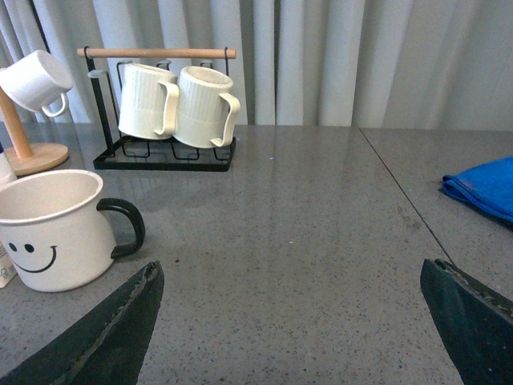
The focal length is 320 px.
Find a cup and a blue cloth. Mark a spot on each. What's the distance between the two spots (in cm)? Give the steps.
Cup: pixel (53, 228), depth ≈ 26.2 cm
Blue cloth: pixel (486, 188), depth ≈ 43.2 cm
Offset across the image ≈ 48.3 cm
Depth offset = 43.2 - 26.2 = 17.0 cm
Distance = sqrt(offset across the image^2 + depth offset^2) = sqrt(48.3^2 + 17.0^2) = 51.2 cm
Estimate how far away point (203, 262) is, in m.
0.337
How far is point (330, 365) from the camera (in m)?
0.238
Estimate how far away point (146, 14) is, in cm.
66.4
